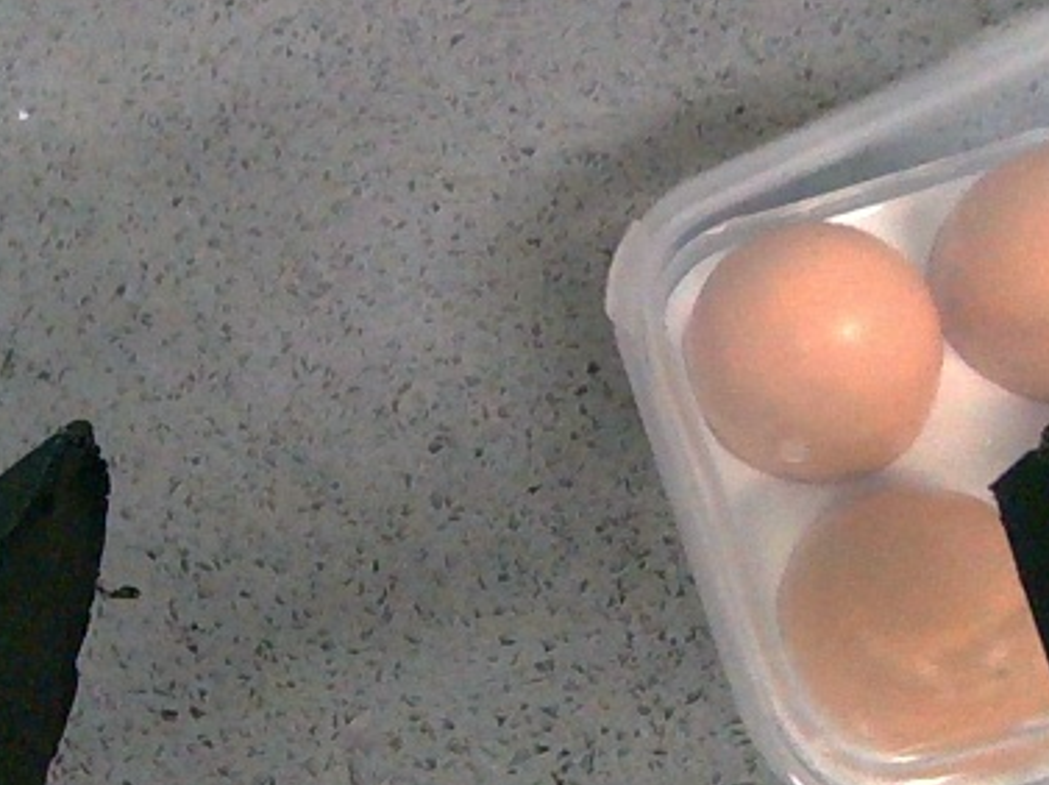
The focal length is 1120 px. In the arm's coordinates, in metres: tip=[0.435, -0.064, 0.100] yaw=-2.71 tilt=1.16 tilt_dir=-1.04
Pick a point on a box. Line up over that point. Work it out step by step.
Box: pixel (677, 382)
Where the gripper would land: (642, 744)
Offset right in the image: about 0.014 m
Offset up in the image: about 0.049 m
Image right, in the arm's axes = (cos(yaw), sin(yaw)) = (cos(-2.71), sin(-2.71)) = (-0.908, -0.418)
Image up, in the arm's axes = (-sin(yaw), cos(yaw)) = (0.418, -0.908)
Move = offset right * image right + offset up * image up = 0.014 * (-0.908, -0.418) + 0.049 * (0.418, -0.908) = (0.008, -0.050) m
Target = tip + move = (0.435, -0.064) + (0.008, -0.050) = (0.443, -0.114) m
Distance to move = sqrt(0.008^2 + (-0.050)^2) = 0.051 m
Lined up to begin with (within 0.02 m)? 0.051 >= 0.02, so no
